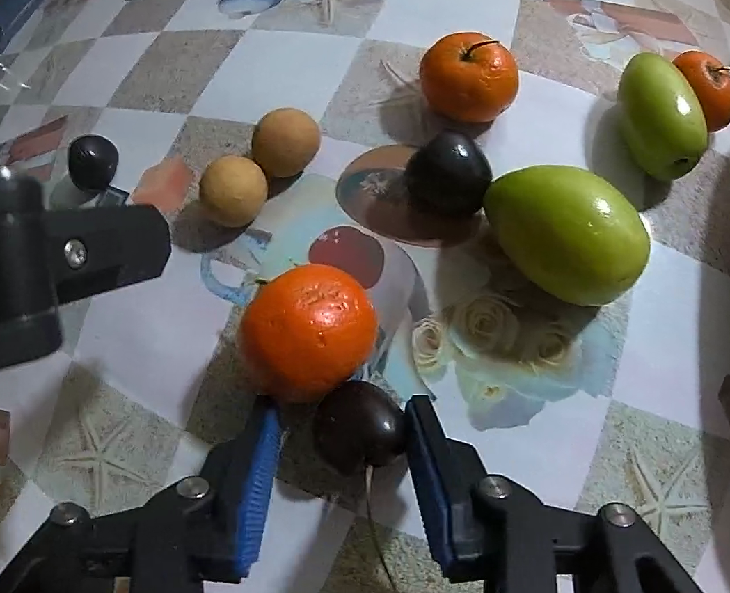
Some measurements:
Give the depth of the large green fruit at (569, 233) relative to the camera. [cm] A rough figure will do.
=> 11 centimetres
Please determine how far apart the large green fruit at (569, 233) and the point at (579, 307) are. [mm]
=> 35 millimetres
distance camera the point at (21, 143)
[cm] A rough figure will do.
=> 20 centimetres
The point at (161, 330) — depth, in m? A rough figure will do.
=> 0.15 metres
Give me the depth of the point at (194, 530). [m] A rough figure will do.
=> 0.07 metres
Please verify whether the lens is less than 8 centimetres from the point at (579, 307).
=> no
